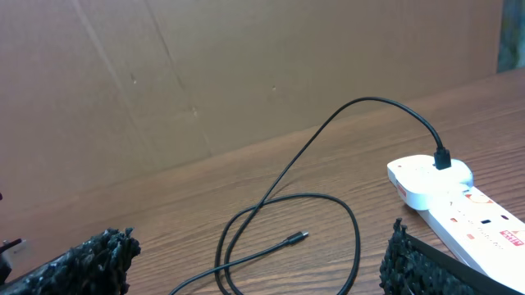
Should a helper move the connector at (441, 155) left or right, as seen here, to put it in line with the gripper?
Left
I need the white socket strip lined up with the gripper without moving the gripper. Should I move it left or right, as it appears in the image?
Left
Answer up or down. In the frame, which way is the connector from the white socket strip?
Up
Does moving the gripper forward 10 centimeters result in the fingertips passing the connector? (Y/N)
N
